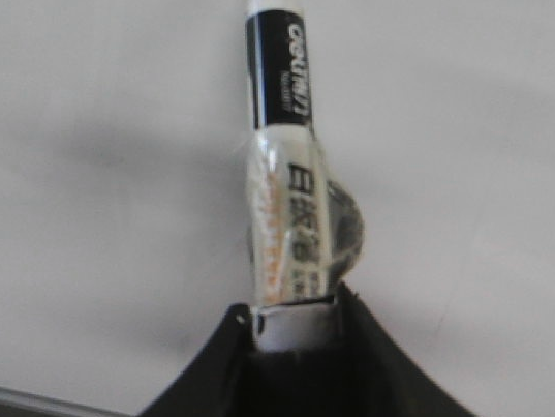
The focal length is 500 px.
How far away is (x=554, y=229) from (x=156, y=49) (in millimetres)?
160

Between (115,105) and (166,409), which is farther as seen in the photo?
(115,105)

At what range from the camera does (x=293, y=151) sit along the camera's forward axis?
0.114 m

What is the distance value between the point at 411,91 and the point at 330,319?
0.108 m

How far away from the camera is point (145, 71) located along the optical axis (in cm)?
18.3

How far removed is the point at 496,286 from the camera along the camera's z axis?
0.193 metres

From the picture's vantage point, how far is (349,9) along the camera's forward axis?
0.173 m

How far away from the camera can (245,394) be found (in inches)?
3.05

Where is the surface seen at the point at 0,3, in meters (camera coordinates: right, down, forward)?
(-0.095, -0.070, 0.178)

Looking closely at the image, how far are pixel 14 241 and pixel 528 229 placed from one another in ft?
0.633

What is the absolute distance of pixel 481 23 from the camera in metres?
0.174

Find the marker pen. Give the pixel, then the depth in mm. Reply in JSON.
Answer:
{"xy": [280, 121], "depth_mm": 116}

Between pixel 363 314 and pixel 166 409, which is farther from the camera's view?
pixel 363 314

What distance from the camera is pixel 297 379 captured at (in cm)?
9.4

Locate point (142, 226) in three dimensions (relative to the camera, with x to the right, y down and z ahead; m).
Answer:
(-0.051, 0.007, 0.194)

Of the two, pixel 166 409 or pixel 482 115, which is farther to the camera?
pixel 482 115

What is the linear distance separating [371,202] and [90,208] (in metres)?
0.105

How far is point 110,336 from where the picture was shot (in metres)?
0.198
